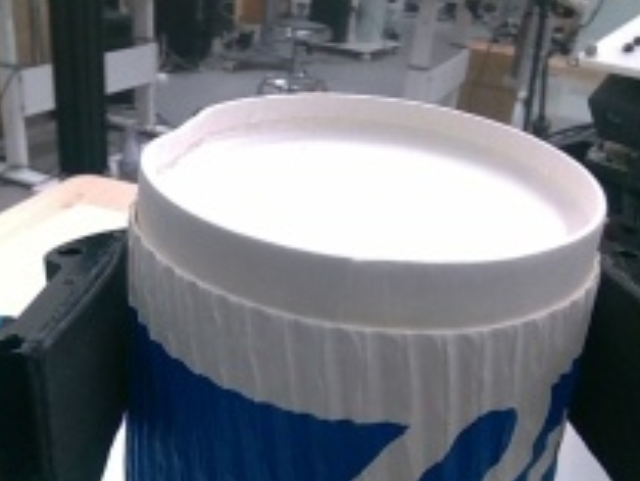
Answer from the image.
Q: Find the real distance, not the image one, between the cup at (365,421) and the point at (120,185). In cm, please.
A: 69.3
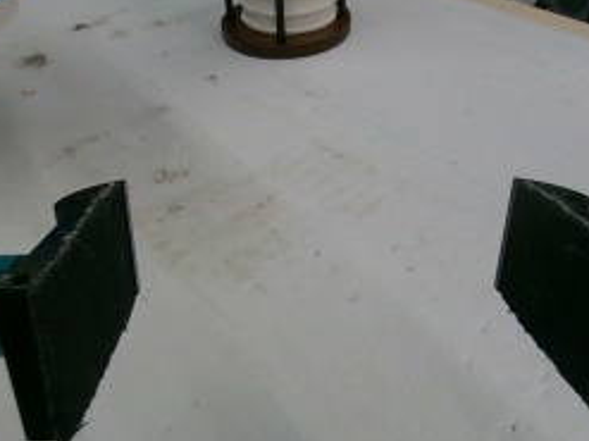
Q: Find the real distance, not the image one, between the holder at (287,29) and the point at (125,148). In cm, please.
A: 16.3
